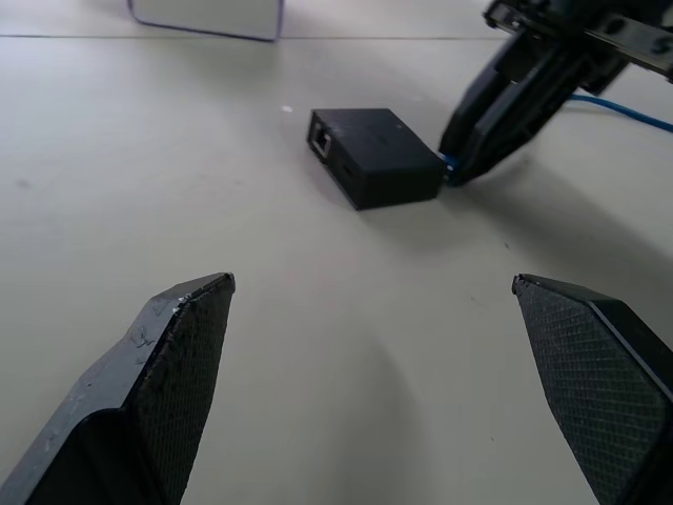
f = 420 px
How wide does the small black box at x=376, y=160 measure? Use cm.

~5.7 cm

